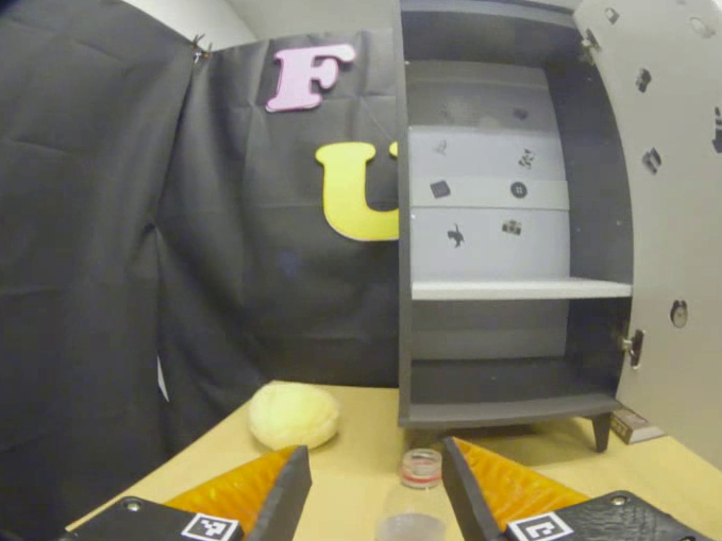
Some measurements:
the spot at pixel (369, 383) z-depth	32.7 in
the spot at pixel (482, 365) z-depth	24.5 in
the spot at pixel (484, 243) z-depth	26.7 in
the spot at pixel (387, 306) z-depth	32.1 in
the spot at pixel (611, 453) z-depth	15.1 in
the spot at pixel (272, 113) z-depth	35.5 in
